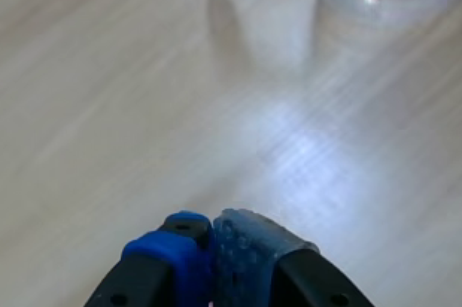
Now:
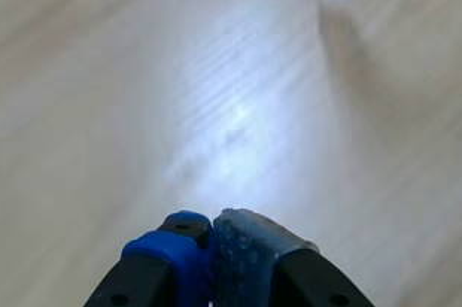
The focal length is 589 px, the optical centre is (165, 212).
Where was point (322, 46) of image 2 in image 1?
[207, 20]
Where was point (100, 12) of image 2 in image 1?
[64, 11]
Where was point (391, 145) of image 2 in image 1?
[241, 80]
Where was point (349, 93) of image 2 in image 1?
[220, 49]
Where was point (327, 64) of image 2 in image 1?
[208, 32]
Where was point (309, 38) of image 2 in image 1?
[199, 15]
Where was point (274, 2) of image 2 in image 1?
out of view
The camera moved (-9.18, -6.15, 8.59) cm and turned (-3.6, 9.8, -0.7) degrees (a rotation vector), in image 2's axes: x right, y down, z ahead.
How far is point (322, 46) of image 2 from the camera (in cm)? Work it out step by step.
Match in image 1: (207, 20)
Lens distortion: small
Corrected for the turn = (207, 20) rotated by (3.6, -9.8, 0.7) degrees = (108, -22)
Disparity in x = 108 - 322 = -214 px
Pixels from centre = 108 - 165 = -57 px
Depth = (focal length · move right - pixels from centre · move ahead) / disparity = (589 · (-9.18) - (-57) · 8.59) / (-214) = (-5407.02 - (-489.63)) / (-214) = -4917.39 / (-214) = 23.0 cm
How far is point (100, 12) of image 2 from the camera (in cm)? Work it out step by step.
Match in image 1: (64, 11)
Lens distortion: small
Corrected for the turn = (64, 11) rotated by (3.6, -9.8, 0.7) degrees = (-45, -44)
Disparity in x = -45 - 100 = -145 px
Pixels from centre = -45 - 165 = -210 px
Depth = (focal length · move right - pixels from centre · move ahead) / disparity = (589 · (-9.18) - (-210) · 8.59) / (-145) = (-5407.02 - (-1803.9)) / (-145) = -3603.12 / (-145) = 24.8 cm
